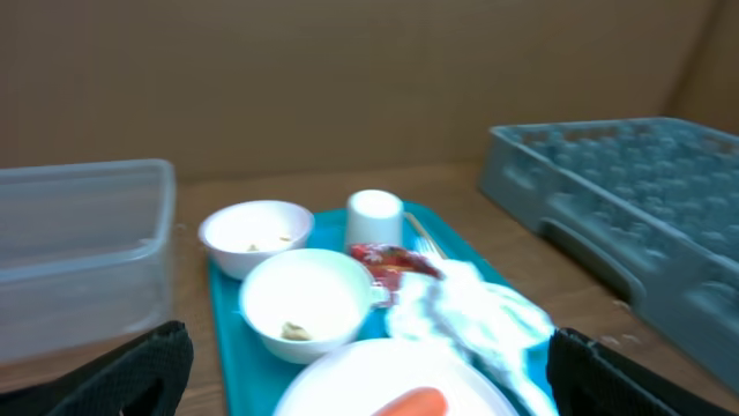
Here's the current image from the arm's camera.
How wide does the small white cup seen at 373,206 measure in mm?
61
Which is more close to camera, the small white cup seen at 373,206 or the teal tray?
teal tray
